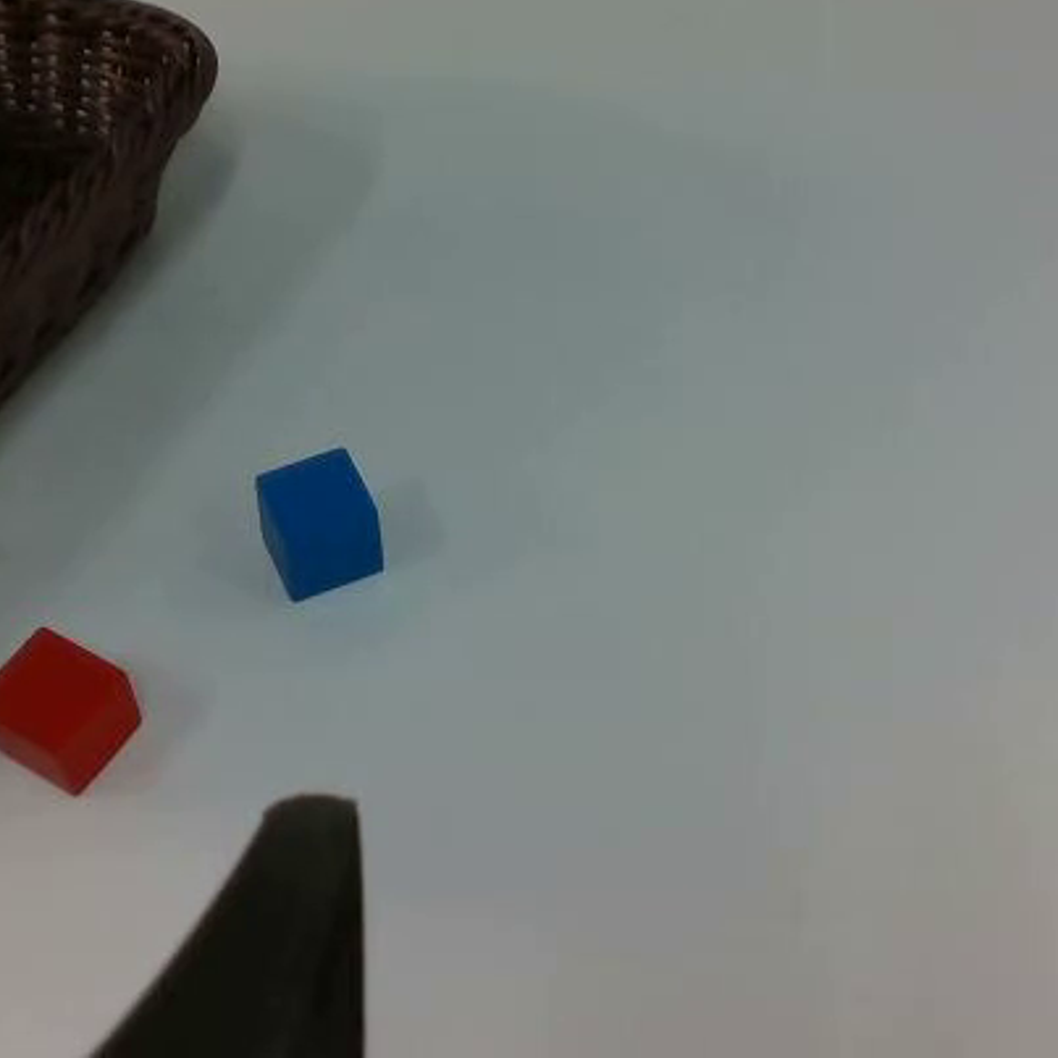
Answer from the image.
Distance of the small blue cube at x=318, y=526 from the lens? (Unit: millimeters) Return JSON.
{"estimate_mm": 455}
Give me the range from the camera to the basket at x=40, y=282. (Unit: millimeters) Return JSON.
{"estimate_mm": 483}
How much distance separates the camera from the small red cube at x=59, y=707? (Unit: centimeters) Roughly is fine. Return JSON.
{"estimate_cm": 42}
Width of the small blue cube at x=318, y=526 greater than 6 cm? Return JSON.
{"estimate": false}
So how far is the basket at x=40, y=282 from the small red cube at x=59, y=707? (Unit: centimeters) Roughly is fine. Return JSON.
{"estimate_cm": 14}
